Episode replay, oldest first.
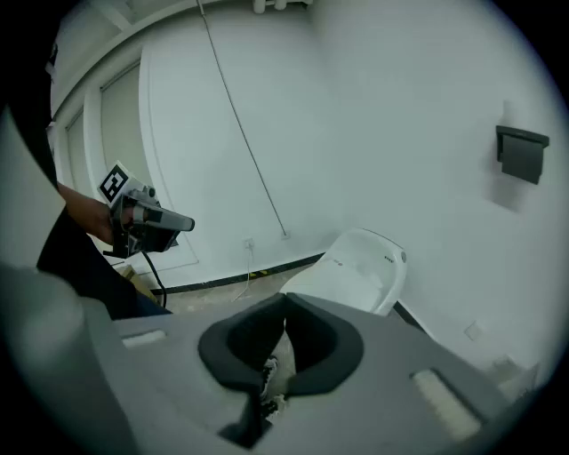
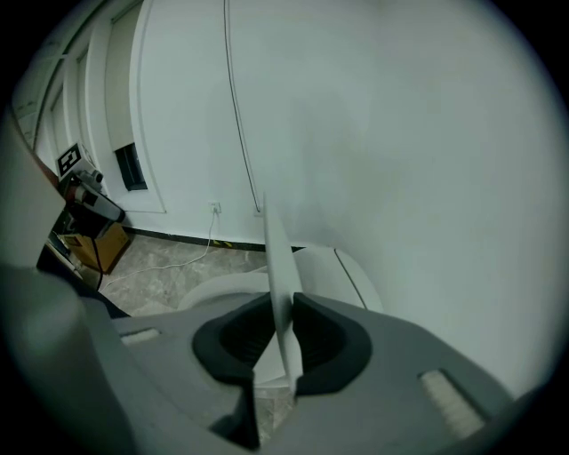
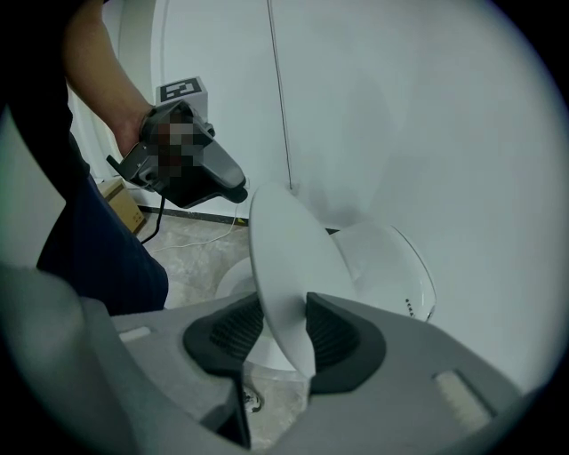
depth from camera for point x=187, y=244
100.2cm

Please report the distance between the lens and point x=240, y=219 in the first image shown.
111.4cm

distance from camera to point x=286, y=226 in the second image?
105.5cm

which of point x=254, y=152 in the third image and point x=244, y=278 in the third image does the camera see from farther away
point x=254, y=152 in the third image

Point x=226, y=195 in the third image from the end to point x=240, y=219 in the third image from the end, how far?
23.8cm

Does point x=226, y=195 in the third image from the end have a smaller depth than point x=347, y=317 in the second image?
no

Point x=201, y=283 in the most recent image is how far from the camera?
79.0cm

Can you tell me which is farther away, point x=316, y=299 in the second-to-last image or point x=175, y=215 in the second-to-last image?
point x=175, y=215 in the second-to-last image

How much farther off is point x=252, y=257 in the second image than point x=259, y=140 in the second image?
45.3cm

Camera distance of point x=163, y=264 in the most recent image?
84.2cm

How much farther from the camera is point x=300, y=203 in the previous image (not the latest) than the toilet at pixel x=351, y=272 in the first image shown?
30.9cm

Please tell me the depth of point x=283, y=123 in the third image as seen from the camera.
64.8cm

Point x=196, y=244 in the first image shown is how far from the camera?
110.8cm

